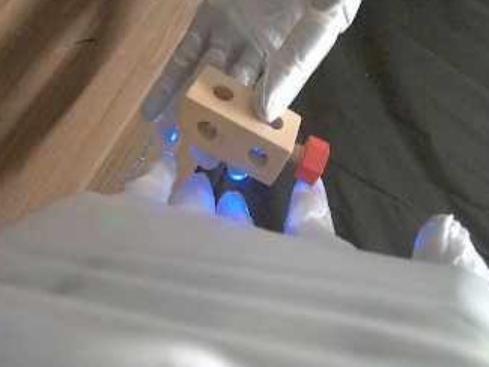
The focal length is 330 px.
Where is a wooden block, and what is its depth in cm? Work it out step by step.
Pixel: (220, 127)
Edge pixels: (184, 98), (290, 151)
Apparent span = √((290 - 184)² + (151 - 98)²) = 119 px
Real span ≈ 6.3 cm
Distance = focal length × real span / apparent span = 330 × 6.3 / 119 = 17.5 cm
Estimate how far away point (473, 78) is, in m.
0.86
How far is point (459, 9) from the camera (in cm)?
91.1
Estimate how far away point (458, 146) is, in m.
0.80
